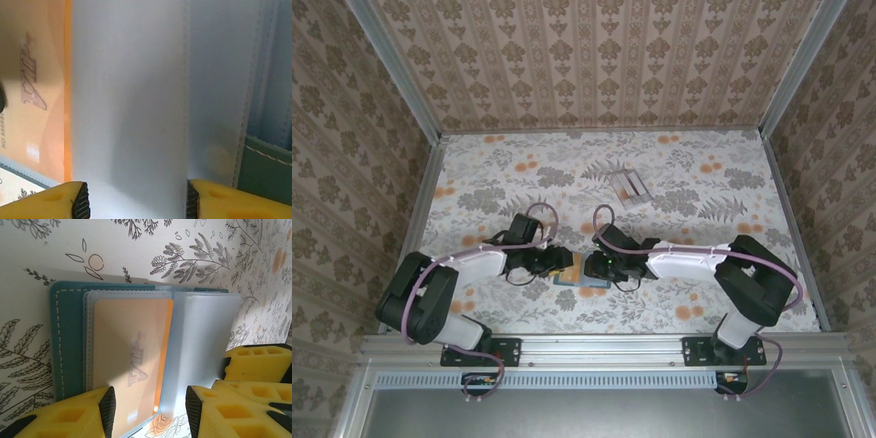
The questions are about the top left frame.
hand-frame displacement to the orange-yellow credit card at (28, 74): Left 4.7 cm, up 1.9 cm, forward 5.0 cm.
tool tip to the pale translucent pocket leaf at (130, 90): 3.3 cm.
